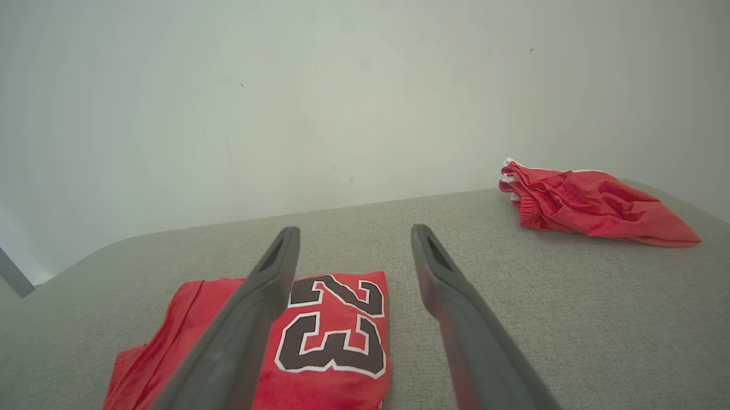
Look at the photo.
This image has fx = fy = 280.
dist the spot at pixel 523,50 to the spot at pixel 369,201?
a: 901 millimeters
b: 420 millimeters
b: 420 millimeters
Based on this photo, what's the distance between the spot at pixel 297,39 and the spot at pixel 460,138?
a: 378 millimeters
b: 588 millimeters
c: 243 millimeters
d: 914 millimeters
a: 378 millimeters
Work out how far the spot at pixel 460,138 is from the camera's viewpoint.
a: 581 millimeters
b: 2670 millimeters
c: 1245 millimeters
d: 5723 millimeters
a: 581 millimeters
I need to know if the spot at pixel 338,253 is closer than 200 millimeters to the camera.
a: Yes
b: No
b: No
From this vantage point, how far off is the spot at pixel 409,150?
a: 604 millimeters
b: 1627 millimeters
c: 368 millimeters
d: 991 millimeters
a: 604 millimeters
